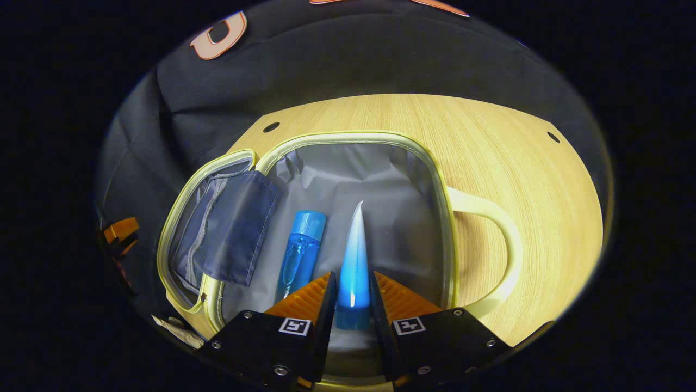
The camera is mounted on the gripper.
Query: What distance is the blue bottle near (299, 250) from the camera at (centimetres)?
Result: I'd say 16.8 centimetres.
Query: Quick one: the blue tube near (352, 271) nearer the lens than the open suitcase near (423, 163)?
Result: yes
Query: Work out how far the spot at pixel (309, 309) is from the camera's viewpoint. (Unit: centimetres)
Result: About 8.4 centimetres.
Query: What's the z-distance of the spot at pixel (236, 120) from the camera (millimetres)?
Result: 498 millimetres from the camera.
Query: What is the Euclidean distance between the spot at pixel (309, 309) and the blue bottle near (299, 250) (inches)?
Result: I'd say 3.5 inches.
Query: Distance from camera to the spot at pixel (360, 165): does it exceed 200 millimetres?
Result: yes
